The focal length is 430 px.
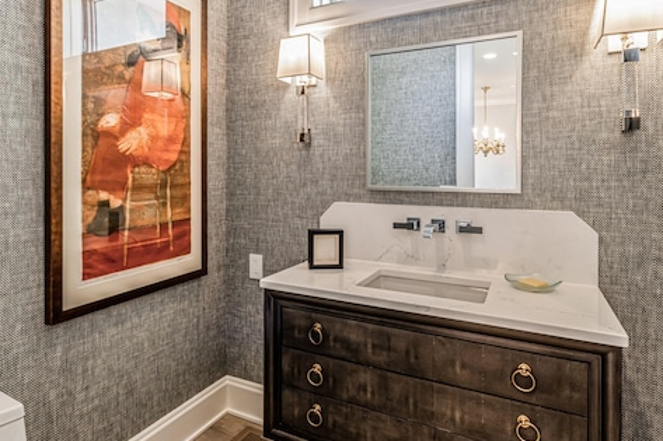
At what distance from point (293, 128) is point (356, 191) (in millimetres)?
449

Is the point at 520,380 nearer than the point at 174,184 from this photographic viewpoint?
Yes

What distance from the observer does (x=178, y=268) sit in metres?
1.96

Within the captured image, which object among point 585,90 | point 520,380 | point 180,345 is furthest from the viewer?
point 180,345

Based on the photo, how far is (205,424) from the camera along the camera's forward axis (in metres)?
2.19

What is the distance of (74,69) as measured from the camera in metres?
1.42

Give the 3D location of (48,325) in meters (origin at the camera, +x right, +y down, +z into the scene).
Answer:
(-0.97, 0.36, 1.44)

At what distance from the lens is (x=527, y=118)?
67.2 inches

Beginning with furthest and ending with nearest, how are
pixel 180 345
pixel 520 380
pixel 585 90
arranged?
1. pixel 180 345
2. pixel 585 90
3. pixel 520 380

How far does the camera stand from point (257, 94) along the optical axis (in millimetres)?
2177

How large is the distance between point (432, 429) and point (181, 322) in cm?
119

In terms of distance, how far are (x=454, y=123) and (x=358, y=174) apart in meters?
0.47

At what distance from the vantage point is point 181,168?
6.35 feet

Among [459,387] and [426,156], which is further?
[426,156]

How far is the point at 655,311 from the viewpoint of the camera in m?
1.60

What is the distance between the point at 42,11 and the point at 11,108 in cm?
35

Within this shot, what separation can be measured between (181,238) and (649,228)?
5.98 feet

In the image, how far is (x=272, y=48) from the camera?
2130mm

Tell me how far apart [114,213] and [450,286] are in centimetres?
133

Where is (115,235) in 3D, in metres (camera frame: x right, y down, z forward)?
(-0.84, 0.06, 1.63)

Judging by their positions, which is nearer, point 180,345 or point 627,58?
point 627,58

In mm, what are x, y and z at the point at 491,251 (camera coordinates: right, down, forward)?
(627, 117, 1785)

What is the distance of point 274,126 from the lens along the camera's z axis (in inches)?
84.6
